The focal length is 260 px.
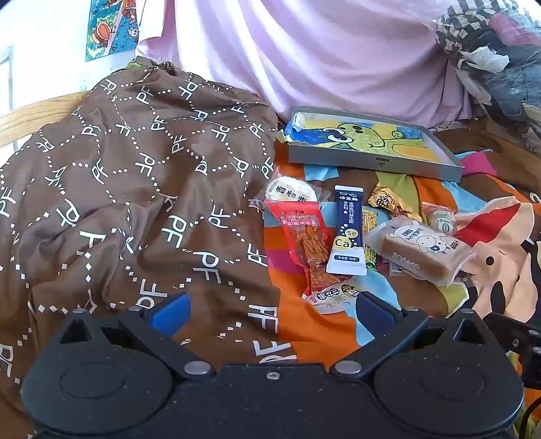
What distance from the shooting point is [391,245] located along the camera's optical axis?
0.965 feet

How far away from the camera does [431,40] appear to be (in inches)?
19.67

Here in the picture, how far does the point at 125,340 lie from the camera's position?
0.250ft

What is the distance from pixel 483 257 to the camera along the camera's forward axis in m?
0.269

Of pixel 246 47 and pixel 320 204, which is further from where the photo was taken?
pixel 246 47

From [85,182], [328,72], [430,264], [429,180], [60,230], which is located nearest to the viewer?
[60,230]

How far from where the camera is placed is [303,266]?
0.890 feet

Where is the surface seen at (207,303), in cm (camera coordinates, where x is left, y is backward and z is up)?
(5.5, -21.1, -7.2)

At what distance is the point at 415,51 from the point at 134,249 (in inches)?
31.65

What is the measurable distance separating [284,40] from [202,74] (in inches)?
8.71

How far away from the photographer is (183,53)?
0.506 meters

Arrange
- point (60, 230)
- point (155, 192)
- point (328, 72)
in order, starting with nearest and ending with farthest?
point (60, 230), point (155, 192), point (328, 72)

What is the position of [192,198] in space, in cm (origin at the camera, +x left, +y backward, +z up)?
(9.1, -29.2, 2.5)

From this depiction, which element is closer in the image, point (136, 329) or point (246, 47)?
point (136, 329)

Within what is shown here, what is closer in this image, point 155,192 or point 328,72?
point 155,192

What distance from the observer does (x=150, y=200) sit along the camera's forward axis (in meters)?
0.286

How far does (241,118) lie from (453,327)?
443 millimetres

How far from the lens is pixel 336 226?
35.0cm

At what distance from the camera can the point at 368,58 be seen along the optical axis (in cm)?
54.9

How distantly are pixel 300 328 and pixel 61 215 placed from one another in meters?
0.232

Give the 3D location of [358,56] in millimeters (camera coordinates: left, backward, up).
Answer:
(-228, -549, 431)

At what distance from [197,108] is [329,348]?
40.8 cm

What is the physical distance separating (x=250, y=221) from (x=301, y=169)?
0.584 feet
